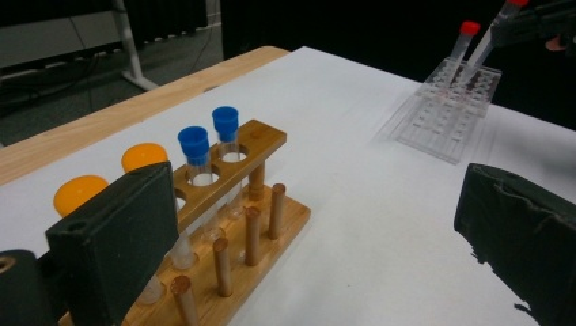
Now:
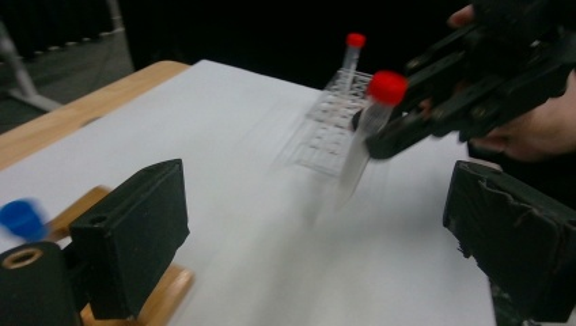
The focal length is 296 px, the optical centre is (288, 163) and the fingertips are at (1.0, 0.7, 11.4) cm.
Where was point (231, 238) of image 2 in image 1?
[339, 191]
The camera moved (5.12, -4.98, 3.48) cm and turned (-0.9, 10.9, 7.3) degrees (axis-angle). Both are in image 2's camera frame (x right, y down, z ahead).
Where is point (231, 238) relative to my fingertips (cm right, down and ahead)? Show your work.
Same point in image 1: (339, 191)
Lens distortion: small
Without the rotation = (339, 191) rotated by (0.9, -10.9, -7.3) degrees = (285, 183)
Disparity in y = 183 - 238 = -55 px
Pixels from centre = 183 - 163 = 20 px
Depth = (focal length · move down - pixels from centre · move ahead) / disparity = (296 · (-4.98) - 20 · 3.48) / (-55) = (-1474.08 - 69.6) / (-55) = -1543.68 / (-55) = 28.1 cm
Right of the camera = (x - centre x) · depth / focal length = (231 - 288) · 28.1 / 296 = -5.4 cm
Down from the camera = (y - centre y) · depth / focal length = (238 - 163) · 28.1 / 296 = 7.1 cm
From the fingertips = (right, down, depth) - fingertips = (-5.4, 7.1, 28.1) - (1.0, 0.7, 11.4) = (-6.4, 6.4, 16.7) cm
Would closing now pinch that exact spot? no
